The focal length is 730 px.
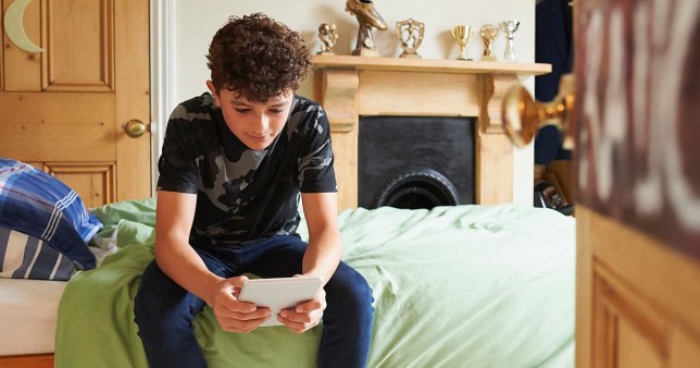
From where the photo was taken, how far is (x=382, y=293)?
4.52 feet

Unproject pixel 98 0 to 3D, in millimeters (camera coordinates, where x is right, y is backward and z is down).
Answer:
(-1003, -2896, -730)

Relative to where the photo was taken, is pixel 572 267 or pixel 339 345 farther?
pixel 572 267

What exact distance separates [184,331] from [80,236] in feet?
1.79

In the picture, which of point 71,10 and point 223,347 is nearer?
point 223,347

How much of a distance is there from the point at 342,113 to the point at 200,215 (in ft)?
5.86

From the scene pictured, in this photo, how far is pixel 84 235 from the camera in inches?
69.4

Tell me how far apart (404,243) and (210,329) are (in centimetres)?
65

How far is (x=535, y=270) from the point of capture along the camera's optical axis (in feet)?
4.99

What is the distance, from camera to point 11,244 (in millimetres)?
1455

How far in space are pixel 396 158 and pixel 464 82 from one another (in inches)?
18.7

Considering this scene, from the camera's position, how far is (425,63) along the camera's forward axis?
3.14 meters

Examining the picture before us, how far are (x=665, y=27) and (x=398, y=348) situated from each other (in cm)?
114

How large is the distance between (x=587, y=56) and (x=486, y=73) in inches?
122

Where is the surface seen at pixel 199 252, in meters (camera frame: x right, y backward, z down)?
(-0.29, -1.39, 0.13)

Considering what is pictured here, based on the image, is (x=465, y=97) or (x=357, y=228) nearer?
(x=357, y=228)

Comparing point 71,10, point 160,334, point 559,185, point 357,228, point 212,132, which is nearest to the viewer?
point 160,334

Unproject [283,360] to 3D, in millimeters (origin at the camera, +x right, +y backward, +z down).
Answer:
(-115, -1245, 303)

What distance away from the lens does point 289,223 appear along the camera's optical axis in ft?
4.91

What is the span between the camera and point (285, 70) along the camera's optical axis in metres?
1.26

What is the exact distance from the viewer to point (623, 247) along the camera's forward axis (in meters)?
0.28

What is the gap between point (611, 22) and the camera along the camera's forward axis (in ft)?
0.96

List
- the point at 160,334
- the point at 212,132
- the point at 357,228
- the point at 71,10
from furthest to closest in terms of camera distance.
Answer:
the point at 71,10 → the point at 357,228 → the point at 212,132 → the point at 160,334
